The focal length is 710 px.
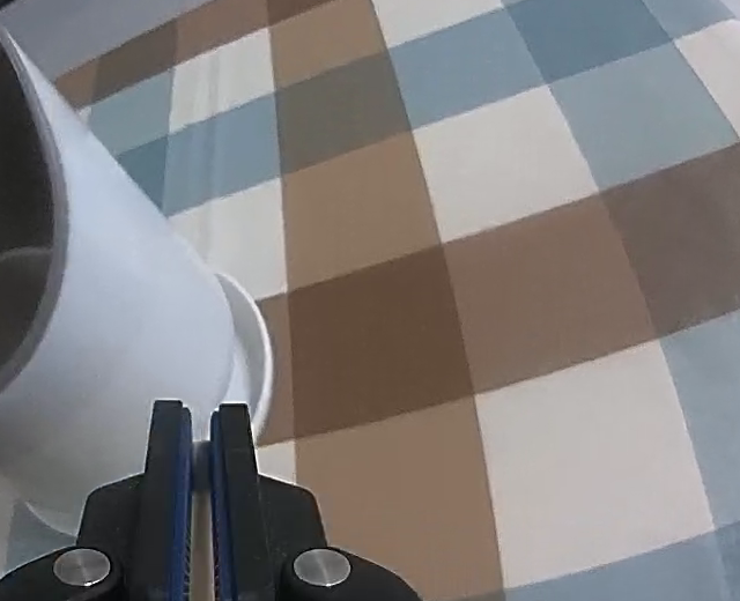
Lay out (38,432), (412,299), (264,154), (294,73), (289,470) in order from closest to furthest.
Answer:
(38,432)
(289,470)
(412,299)
(264,154)
(294,73)

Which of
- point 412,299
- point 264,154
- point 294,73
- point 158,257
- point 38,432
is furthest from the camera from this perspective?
point 294,73

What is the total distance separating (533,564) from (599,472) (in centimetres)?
3.3

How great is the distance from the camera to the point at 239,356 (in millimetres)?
243

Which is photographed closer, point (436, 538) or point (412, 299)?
point (436, 538)

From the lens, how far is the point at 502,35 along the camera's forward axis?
320mm

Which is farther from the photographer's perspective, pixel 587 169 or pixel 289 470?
pixel 587 169

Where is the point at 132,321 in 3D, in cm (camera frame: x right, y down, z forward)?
(-6.3, 0.6, 18.2)

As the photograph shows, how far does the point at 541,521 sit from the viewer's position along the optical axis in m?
0.202

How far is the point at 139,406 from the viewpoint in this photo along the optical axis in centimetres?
19.3

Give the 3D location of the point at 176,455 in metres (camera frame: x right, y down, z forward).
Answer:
(-0.028, 0.024, 0.103)

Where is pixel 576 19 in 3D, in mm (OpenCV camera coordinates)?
(103, -127, 309)

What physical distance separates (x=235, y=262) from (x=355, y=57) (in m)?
0.129

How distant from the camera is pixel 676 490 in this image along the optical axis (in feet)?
0.632

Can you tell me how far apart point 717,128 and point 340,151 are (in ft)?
0.540

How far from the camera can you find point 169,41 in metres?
0.425

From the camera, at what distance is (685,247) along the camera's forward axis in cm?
23.3

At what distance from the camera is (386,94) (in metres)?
0.324

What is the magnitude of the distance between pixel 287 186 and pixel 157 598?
0.253 m

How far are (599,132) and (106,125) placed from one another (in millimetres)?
282

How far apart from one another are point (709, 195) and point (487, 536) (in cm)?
14.1

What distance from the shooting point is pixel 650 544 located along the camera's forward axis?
187 millimetres

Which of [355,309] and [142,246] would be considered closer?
[142,246]
